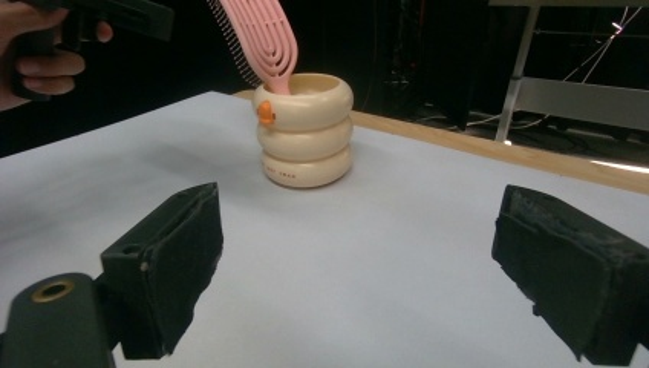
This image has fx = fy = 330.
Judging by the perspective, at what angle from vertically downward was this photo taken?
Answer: ~58°
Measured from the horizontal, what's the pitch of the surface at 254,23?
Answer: ~63°
